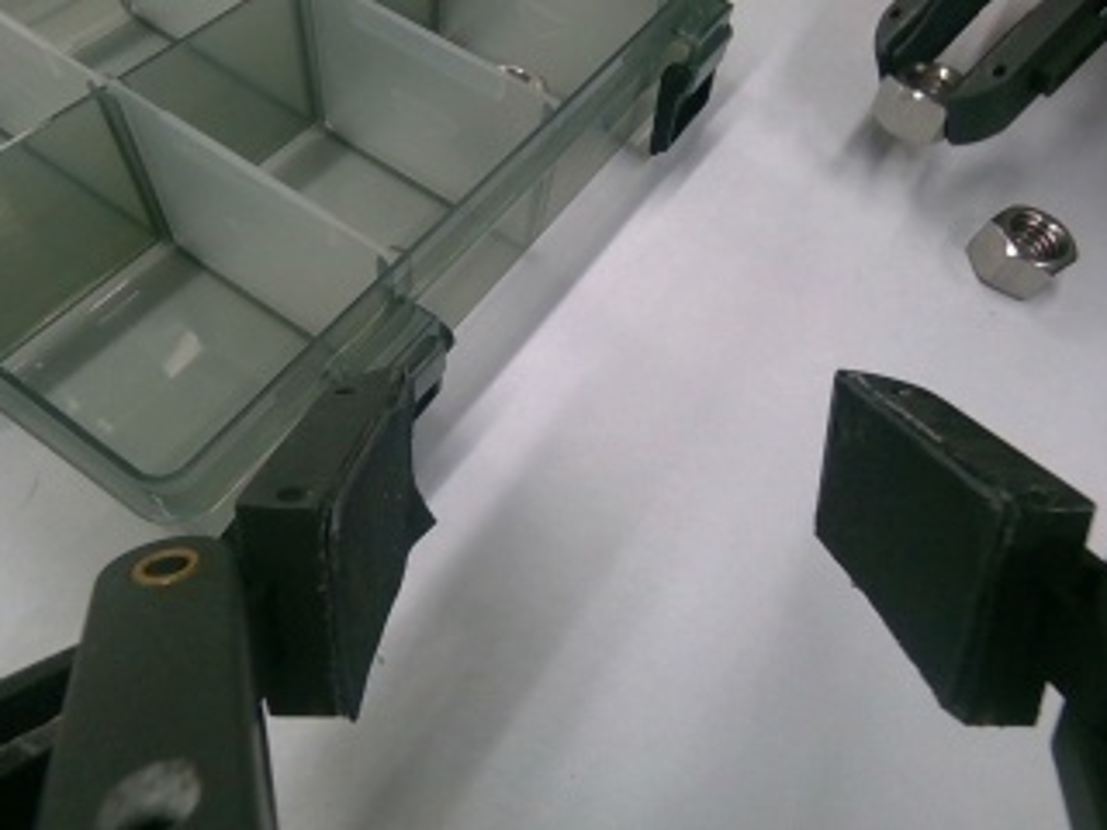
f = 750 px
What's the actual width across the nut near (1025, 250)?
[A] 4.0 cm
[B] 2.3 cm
B
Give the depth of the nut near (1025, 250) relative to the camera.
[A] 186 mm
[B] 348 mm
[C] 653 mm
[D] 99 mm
A
